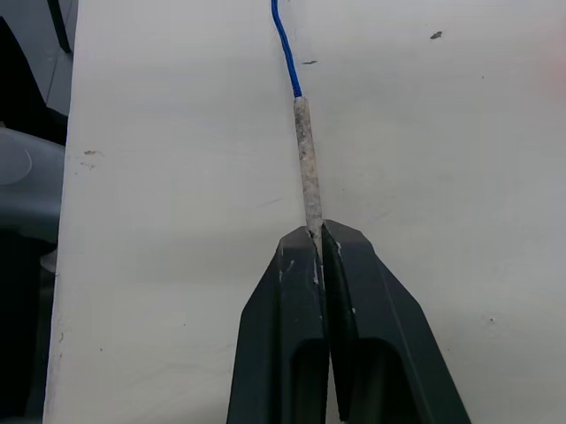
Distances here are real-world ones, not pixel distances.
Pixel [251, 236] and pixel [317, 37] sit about 9.9 centimetres from each other.
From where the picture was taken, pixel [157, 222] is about 11.7 centimetres away.
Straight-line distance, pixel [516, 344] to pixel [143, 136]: 14.2 centimetres.
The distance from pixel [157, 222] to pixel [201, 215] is 1.5 centimetres.
